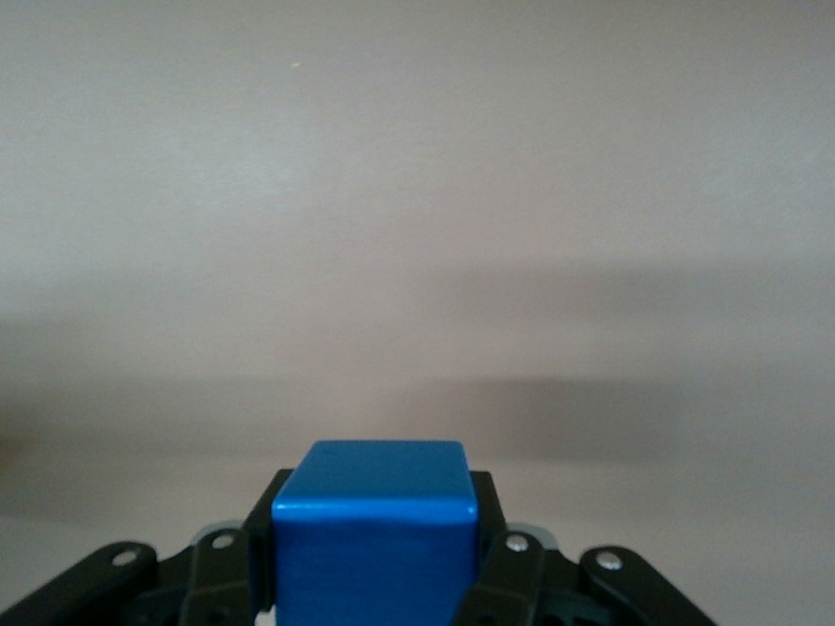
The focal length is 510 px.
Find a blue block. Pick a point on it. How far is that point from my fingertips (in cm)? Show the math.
Where the fingertips would meet: at (387, 498), depth: about 16.4 cm
Blue block: at (375, 518), depth: about 12.5 cm
Ahead = object depth - fingertip depth = 12.5 - 16.4 = -3.9 cm
Right of the fingertips: about -0.1 cm
Down from the fingertips: about -0.9 cm
Straight-line distance = sqrt(ahead^2 + right^2 + down^2) = sqrt((-3.9)^2 + (-0.1)^2 + (-0.9)^2) = 4.0 cm
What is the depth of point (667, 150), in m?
0.280
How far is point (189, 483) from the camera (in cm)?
34.0
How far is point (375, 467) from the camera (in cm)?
14.6
